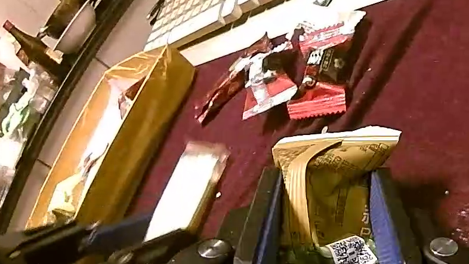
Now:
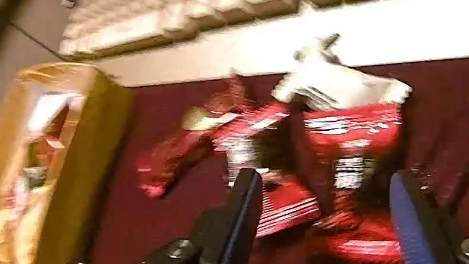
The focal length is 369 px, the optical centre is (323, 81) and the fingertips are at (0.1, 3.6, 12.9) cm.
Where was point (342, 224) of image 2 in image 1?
[306, 85]
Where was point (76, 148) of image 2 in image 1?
[146, 99]
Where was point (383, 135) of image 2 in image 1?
[344, 39]
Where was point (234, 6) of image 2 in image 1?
out of view
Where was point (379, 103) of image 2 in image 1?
[344, 22]
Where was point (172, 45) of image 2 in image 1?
[227, 30]
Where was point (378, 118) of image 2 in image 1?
[342, 30]
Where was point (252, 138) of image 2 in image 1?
[264, 55]
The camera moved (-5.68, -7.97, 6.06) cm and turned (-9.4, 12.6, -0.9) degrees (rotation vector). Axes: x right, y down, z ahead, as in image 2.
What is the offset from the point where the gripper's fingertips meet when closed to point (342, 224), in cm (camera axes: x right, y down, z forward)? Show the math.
Same point in image 1: (306, 85)
Lens distortion: small
With the camera's turn undone = (306, 85) rotated by (9.4, -12.6, 0.9) degrees = (222, 22)
Shift in y = 22 - 224 = -202 px
Pixels from centre = 22 - 81 = -59 px
Depth = (focal length * move down - pixels from centre * move ahead) / shift = (369 * (-7.97) - (-59) * 6.06) / (-202) = (-2940.93 - (-357.54)) / (-202) = -2583.39 / (-202) = 12.8 cm
Right of the camera ~ 0.7 cm
Down from the camera ~ 5.2 cm
Offset = (right, down, depth) - fingertips = (0.7, 5.2, 12.8) - (0.1, 3.6, 12.9) = (0.6, 1.6, -0.1) cm
If I closed now, would that point be between the fingertips? maybe
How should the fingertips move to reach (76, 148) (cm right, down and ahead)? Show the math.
Same point in image 1: (146, 99)
Lens distortion: too large to triangulate
Depth ~ 20.1 cm
Right of the camera ~ -16.3 cm
Down from the camera ~ 4.4 cm
Offset = (right, down, depth) - fingertips = (-16.3, 4.4, 20.1) - (0.1, 3.6, 12.9) = (-16.4, 0.8, 7.2) cm
If I closed now, would that point be between the fingertips? no
